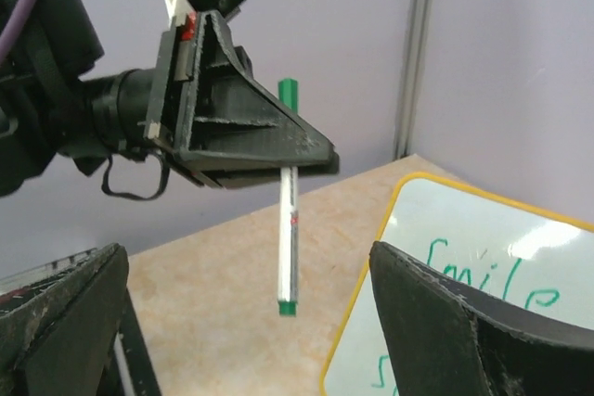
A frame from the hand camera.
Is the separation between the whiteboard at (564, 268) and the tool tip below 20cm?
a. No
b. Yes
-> a. No
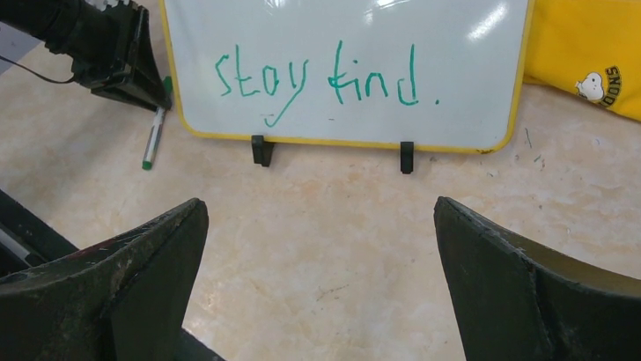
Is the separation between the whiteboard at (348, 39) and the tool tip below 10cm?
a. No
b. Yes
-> a. No
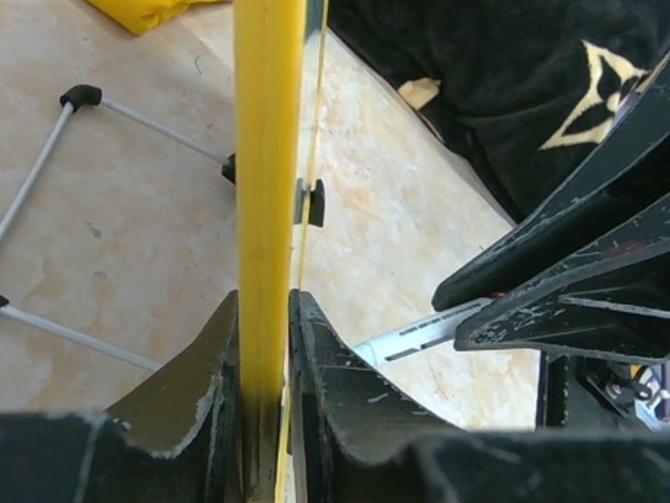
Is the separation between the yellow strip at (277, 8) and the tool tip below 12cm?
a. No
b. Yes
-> b. Yes
